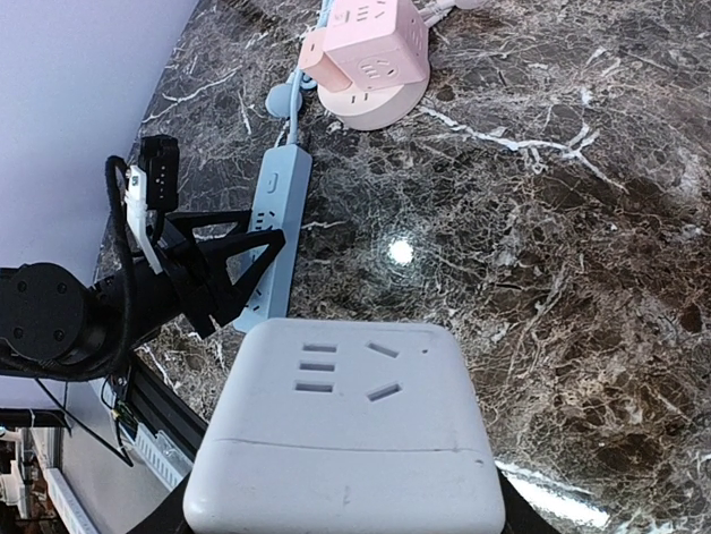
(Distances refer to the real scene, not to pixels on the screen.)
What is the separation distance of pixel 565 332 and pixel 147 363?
1.585 feet

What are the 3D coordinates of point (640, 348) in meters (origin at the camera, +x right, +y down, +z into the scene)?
(0.175, 0.049, 0.191)

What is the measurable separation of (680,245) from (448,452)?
0.229 m

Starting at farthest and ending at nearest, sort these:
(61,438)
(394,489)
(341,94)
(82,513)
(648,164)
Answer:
(61,438), (82,513), (341,94), (648,164), (394,489)

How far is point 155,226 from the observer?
10.37 inches

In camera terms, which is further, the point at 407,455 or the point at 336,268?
the point at 336,268

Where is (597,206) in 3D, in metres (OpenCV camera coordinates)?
(0.159, -0.039, 0.220)

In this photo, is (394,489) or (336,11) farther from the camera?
(336,11)

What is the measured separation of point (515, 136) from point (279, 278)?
0.733ft

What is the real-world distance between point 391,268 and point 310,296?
0.258 ft

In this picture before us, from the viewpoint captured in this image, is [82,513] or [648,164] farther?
[82,513]

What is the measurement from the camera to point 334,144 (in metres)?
0.347

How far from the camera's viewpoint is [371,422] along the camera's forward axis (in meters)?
0.069

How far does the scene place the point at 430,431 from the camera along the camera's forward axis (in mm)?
67

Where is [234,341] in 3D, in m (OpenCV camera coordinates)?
(-0.120, 0.075, 0.371)

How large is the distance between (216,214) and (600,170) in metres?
0.306

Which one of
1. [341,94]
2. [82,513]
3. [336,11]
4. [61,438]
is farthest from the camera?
[61,438]

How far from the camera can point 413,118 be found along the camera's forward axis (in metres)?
0.307

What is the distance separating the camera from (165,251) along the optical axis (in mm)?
263

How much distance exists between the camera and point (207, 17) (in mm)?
578

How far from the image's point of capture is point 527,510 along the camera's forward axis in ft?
0.222

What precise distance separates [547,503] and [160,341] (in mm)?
483

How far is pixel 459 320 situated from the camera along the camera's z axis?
25.9 cm
